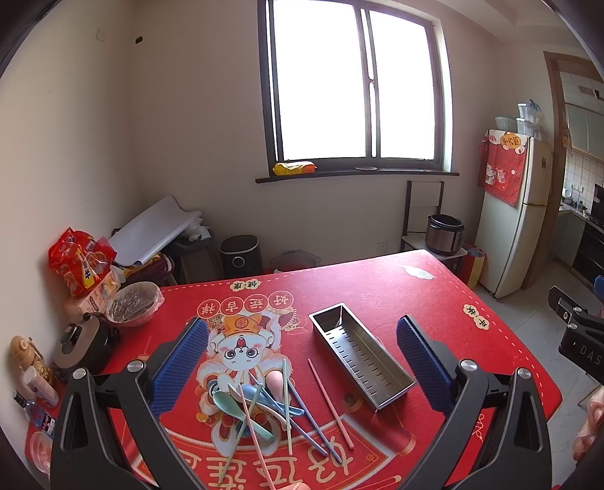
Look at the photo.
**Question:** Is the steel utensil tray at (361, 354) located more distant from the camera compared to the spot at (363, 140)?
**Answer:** No

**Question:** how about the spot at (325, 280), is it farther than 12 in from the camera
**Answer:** Yes

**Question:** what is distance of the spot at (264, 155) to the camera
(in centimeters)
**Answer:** ~125.1 cm

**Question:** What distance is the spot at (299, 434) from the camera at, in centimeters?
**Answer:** ~31.3 cm

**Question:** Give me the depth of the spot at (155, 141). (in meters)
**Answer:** ~1.070 m

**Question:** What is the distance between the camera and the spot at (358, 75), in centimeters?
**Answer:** ~119.4 cm

